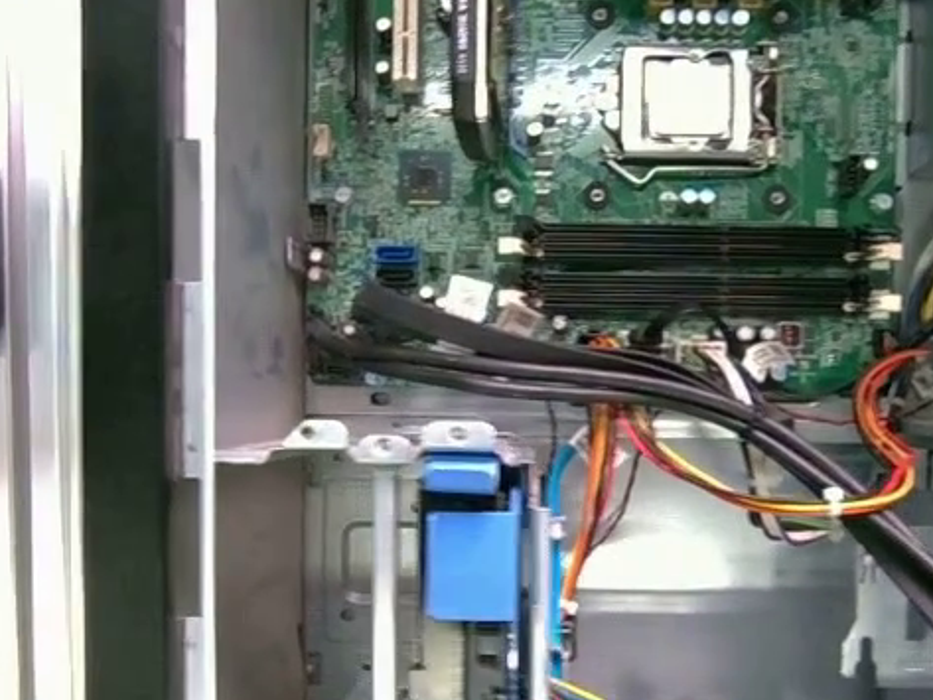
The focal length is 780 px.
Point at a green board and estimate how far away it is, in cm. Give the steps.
Pixel: (837, 52)
Endpoints: (314, 134), (898, 134)
Apparent span = 898 - 314 = 584 px
True span ≈ 24.2 cm
Depth = focal length * true span / apparent span = 780 * 24.2 / 584 = 32.3 cm
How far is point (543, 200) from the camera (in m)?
0.322
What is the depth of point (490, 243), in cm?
32.3
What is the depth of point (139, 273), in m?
0.168
